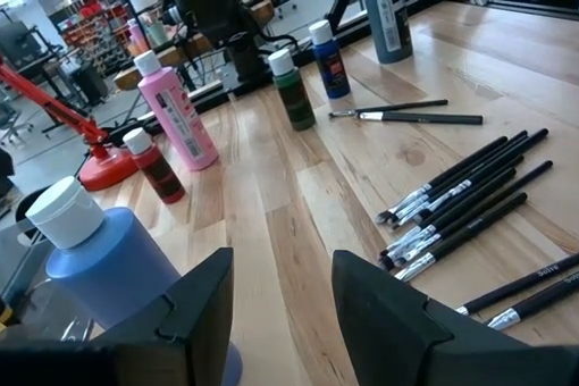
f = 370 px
Question: Would it be correct to say the blue bottle located at (108, 262) sits farther from the lens than the small pink bottle located at (160, 86)?
Answer: No.

Question: Moving the small pink bottle located at (160, 86) and the blue bottle located at (108, 262) only sideways so that one eclipses the other as seen from the camera, which does the eclipsing, the small pink bottle located at (160, 86) or the blue bottle located at (108, 262)?
Answer: The blue bottle.

